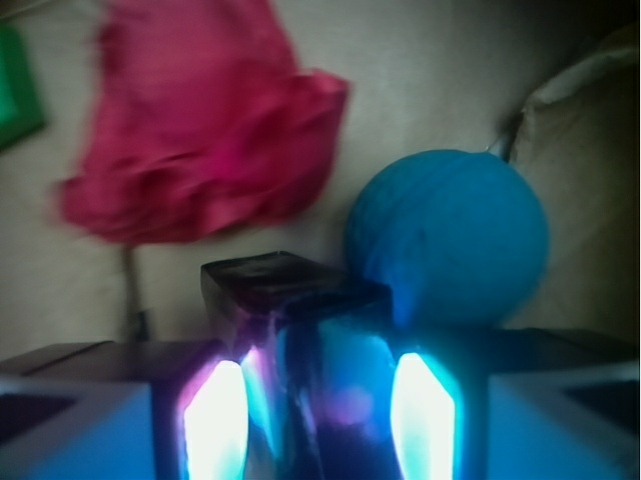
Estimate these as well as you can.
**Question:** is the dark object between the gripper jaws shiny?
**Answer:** yes, it's glossy

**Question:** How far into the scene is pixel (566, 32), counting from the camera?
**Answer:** 0.076 metres

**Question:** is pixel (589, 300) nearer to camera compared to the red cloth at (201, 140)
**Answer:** No

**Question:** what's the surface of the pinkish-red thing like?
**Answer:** It looks crumpled and wrinkled, with uneven folds.

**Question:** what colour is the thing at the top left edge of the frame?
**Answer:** green

